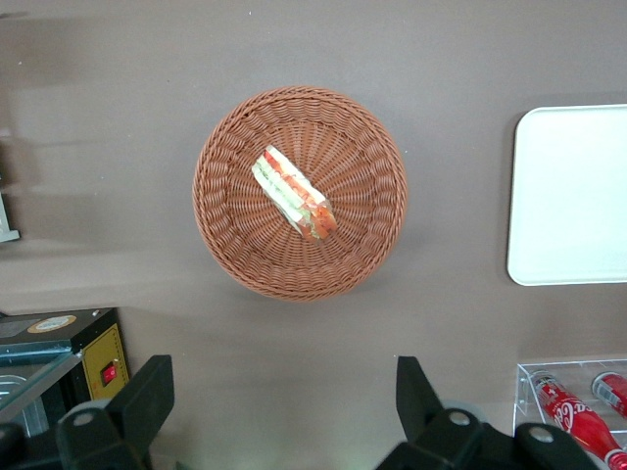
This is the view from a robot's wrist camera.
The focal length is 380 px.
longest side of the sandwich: 141 mm
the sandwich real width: 51 mm
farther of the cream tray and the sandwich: the cream tray
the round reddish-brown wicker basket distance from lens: 560 mm
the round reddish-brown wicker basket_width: 291 mm
